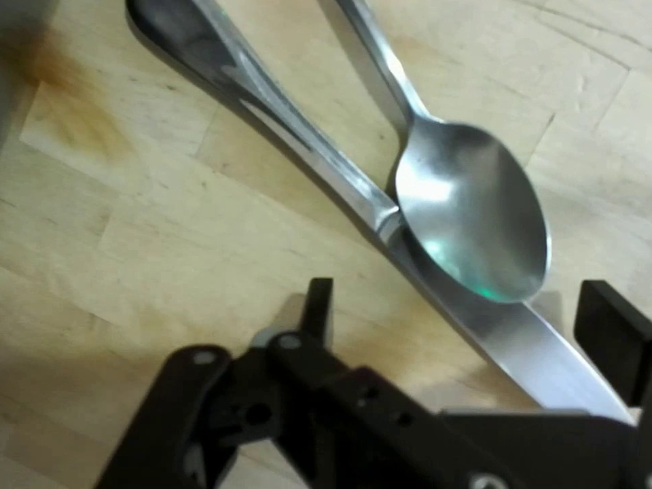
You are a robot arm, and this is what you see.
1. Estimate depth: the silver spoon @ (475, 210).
Looks like 6.4 in.
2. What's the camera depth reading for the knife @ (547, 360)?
The camera is 6.7 in from the knife @ (547, 360).
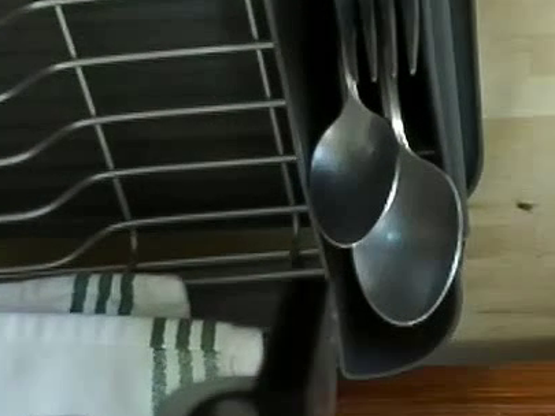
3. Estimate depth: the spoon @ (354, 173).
Looks like 14.2 in.
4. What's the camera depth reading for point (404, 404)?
The camera is 17.7 in from point (404, 404).
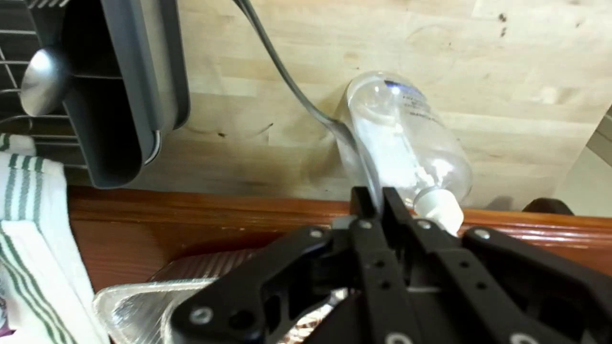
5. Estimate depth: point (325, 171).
Looks like 20.2 in.
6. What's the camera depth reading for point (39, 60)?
The camera is 9.7 in from point (39, 60).
